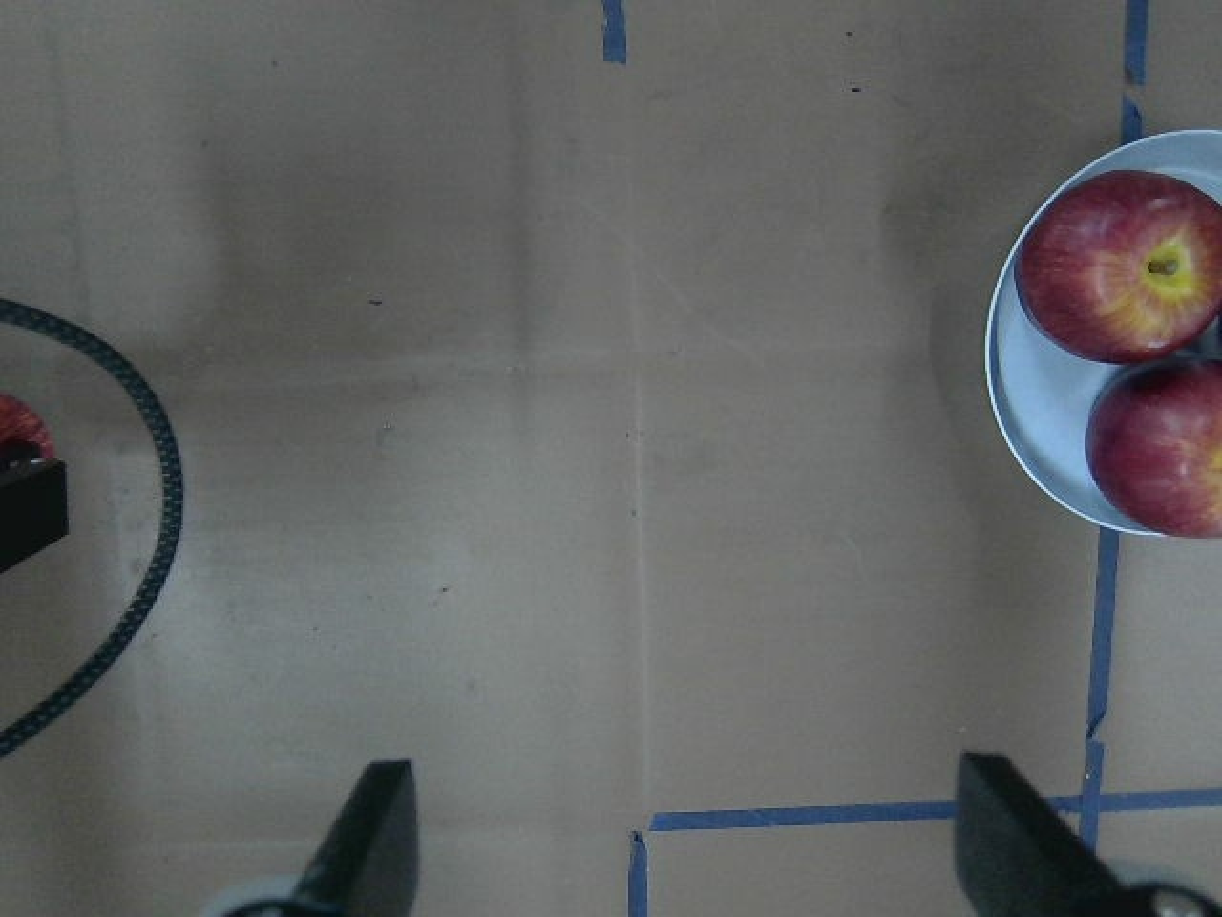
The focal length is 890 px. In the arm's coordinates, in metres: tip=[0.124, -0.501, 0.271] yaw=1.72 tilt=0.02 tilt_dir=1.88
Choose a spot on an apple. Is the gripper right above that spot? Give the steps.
Apple: pixel (1117, 272)
Going straight down, the gripper lands at: (632, 523)
Error right in the picture ≈ 0.190 m
Error up in the picture ≈ 0.107 m
Picture right, in the arm's axes = (cos(yaw), sin(yaw)) = (cos(1.72), sin(1.72)) = (-0.149, 0.989)
Picture up, in the arm's axes = (-sin(yaw), cos(yaw)) = (-0.989, -0.149)
Move = error right × picture right + error up × picture up = 0.190 × (-0.149, 0.989) + 0.107 × (-0.989, -0.149) = (-0.134, 0.172) m
Goal = tip + move = (0.124, -0.501) + (-0.134, 0.172) = (-0.010, -0.329) m
Distance to move = √((-0.134)² + 0.172²) = 0.218 m
Lined up (within 0.02 m)? 0.218 ≥ 0.02, so no
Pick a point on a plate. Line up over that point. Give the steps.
Plate: pixel (1045, 390)
Going straight down, the gripper lands at: (632, 523)
Error right in the picture ≈ 0.195 m
Error up in the picture ≈ 0.060 m
Picture right, in the arm's axes = (cos(yaw), sin(yaw)) = (cos(1.72), sin(1.72)) = (-0.149, 0.989)
Picture up, in the arm's axes = (-sin(yaw), cos(yaw)) = (-0.989, -0.149)
Move = error right × picture right + error up × picture up = 0.195 × (-0.149, 0.989) + 0.060 × (-0.989, -0.149) = (-0.088, 0.184) m
Goal = tip + move = (0.124, -0.501) + (-0.088, 0.184) = (0.036, -0.317) m
Distance to move = √((-0.088)² + 0.184²) = 0.204 m
Lined up before moving (within 0.02 m)? 0.204 ≥ 0.02, so no
